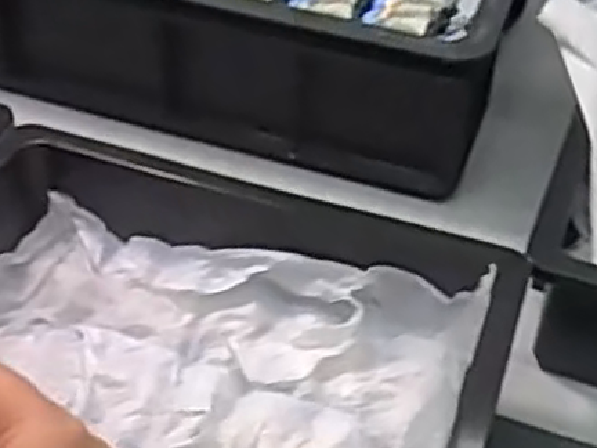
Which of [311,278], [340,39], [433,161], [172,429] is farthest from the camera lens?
[433,161]

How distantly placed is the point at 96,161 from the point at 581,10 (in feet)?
1.14

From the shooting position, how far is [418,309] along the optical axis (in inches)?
21.50

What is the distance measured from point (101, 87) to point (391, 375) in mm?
347

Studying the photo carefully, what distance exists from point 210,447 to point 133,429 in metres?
0.04

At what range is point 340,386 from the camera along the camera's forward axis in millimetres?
535

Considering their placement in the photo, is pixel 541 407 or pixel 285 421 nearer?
pixel 285 421

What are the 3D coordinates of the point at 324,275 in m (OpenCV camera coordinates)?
(0.014, 0.029, 0.554)

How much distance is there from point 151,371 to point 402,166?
0.874 feet

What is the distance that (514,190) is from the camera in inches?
29.06

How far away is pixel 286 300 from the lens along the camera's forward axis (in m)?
0.56

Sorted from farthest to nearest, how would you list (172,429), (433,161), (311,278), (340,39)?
(433,161) → (340,39) → (311,278) → (172,429)

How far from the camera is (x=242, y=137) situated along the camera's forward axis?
2.367ft

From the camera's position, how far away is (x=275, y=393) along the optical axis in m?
0.53

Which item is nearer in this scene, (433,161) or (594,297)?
(594,297)

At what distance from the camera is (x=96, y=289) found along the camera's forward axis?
573 mm

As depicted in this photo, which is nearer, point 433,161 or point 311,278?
point 311,278

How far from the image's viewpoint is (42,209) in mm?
593

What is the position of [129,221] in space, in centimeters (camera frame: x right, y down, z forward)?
(-9.8, -0.1, 58.2)

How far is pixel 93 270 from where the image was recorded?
581 millimetres

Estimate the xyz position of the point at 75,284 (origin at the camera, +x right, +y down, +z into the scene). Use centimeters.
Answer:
(-12.8, 3.5, 57.7)

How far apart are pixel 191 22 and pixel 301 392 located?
0.879 ft

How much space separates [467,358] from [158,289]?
0.600 ft
